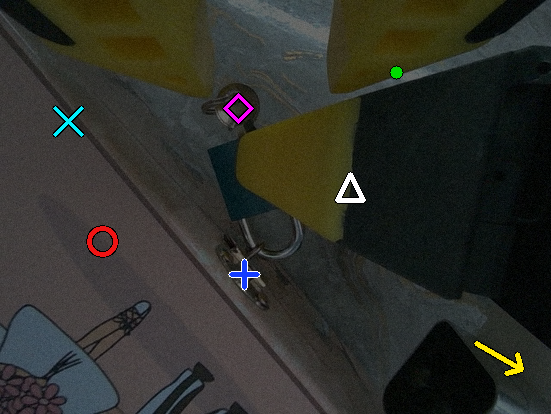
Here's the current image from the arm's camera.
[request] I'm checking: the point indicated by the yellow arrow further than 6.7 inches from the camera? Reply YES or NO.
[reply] NO
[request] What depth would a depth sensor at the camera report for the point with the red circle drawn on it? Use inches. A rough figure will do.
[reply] 4 inches
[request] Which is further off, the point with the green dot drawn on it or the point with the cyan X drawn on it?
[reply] the point with the cyan X drawn on it
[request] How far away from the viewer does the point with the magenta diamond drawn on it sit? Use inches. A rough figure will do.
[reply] 4 inches
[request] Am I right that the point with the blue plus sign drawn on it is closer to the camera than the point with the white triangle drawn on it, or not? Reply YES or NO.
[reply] NO
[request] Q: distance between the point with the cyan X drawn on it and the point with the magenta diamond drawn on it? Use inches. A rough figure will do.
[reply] 2 inches
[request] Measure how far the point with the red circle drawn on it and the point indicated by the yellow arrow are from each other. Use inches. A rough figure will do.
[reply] 5 inches
